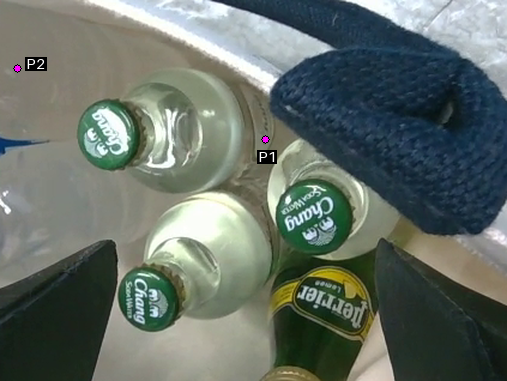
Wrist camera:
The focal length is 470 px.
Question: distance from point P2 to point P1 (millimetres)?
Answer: Between point P2 and point P1, the distance is 142mm.

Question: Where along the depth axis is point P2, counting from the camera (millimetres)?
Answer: The photo places point P2 at a depth of 200mm.

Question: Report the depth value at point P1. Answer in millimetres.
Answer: The photo places point P1 at a depth of 290mm.

